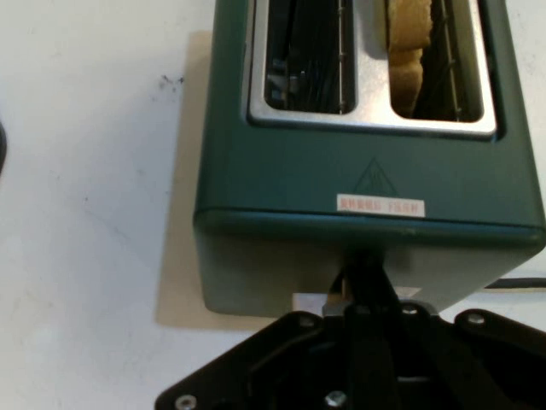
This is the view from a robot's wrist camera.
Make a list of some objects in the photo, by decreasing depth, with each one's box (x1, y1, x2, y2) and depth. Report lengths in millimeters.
bread slice: [389, 60, 423, 118]; 203 mm
bread slice: [389, 49, 423, 66]; 196 mm
bread slice: [388, 0, 433, 51]; 186 mm
green toaster: [194, 0, 545, 317]; 178 mm

